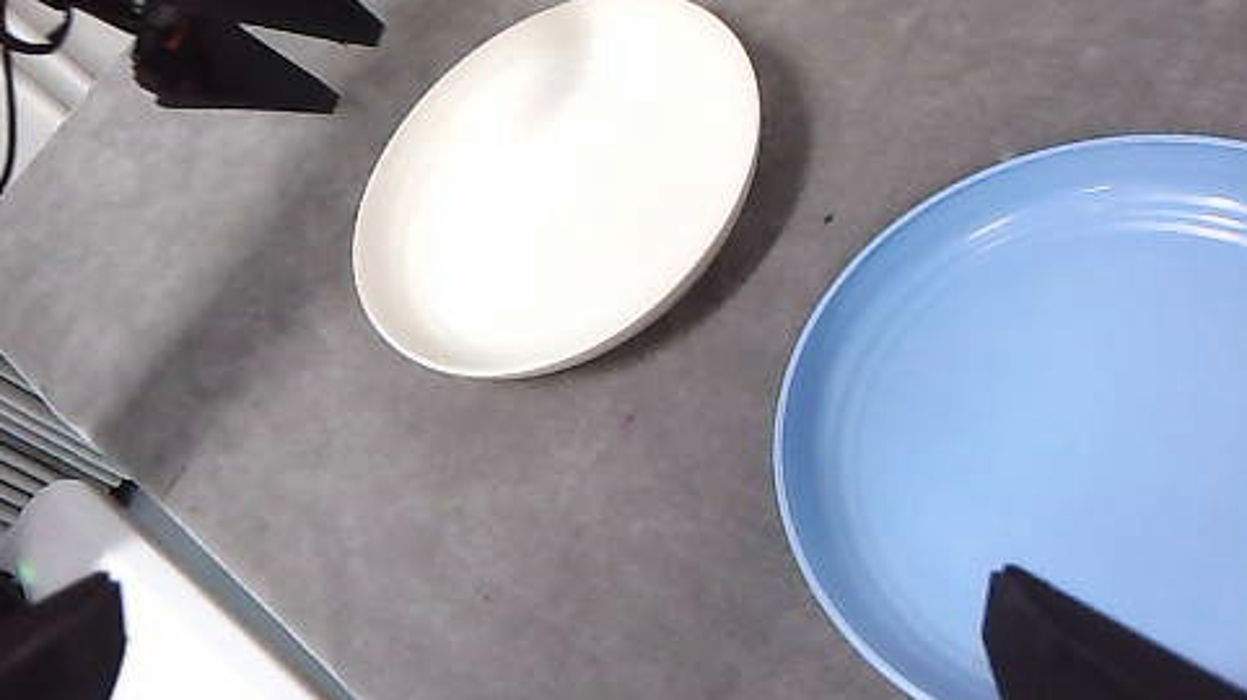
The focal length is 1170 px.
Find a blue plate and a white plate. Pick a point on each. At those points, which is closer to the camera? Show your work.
Blue plate: pixel (1105, 408), depth ≈ 36.2 cm
White plate: pixel (561, 185), depth ≈ 52.9 cm
Comparison: 36.2 < 52.9
Answer: blue plate
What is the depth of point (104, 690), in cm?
11.9
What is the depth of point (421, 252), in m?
0.541
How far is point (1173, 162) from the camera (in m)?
0.375
